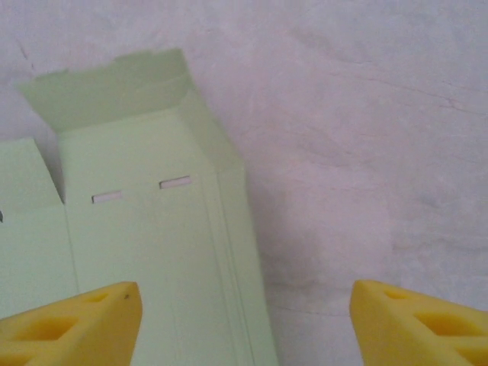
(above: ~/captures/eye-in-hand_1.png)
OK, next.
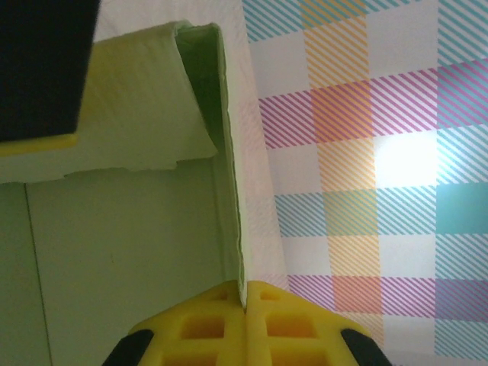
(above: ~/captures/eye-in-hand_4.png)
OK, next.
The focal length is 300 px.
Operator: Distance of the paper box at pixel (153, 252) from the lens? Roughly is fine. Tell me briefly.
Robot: Maybe 12 cm.
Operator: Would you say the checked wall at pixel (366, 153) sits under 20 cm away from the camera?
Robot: no
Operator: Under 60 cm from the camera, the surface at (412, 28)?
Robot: yes
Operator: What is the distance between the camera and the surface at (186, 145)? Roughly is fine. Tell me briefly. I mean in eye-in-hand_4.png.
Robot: Close to 9 cm.
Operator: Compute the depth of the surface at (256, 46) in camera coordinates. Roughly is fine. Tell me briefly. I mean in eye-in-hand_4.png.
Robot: Approximately 47 cm.
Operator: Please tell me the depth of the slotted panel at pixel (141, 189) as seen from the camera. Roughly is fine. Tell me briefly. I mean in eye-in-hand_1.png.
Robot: About 19 cm.
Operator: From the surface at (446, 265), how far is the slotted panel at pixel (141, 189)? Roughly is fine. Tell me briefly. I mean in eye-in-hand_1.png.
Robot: My estimate is 19 cm.
